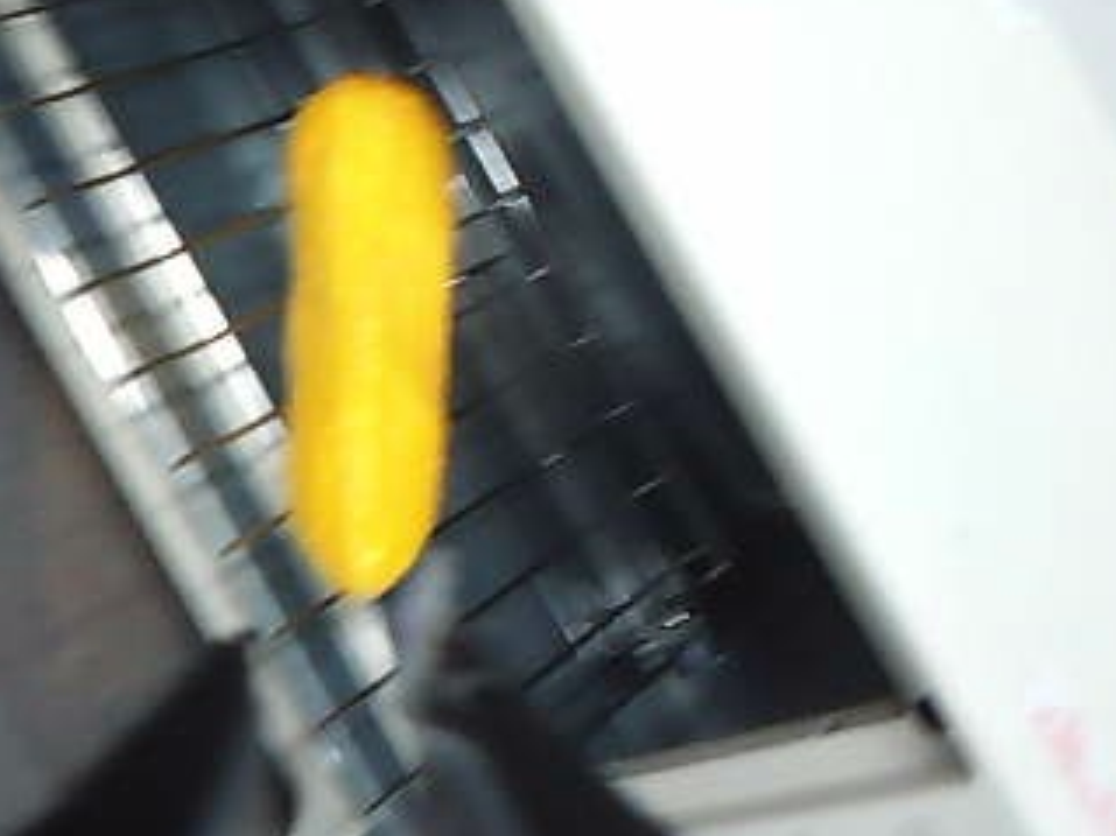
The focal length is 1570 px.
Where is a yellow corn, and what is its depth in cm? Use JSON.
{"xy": [369, 152], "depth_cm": 37.9}
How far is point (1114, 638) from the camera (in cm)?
34.8
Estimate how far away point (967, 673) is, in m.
0.307
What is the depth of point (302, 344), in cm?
37.4
